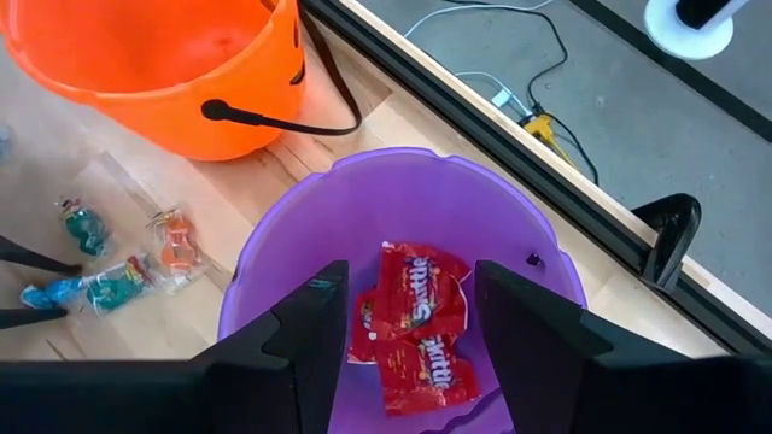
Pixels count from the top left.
How far away is the purple bucket at (302, 235) from the hand's fingertips in meters? No need to be exact. Use a full sentence. From the fingertips, the distance to the purple bucket at (302, 235) comes to 0.13 metres.
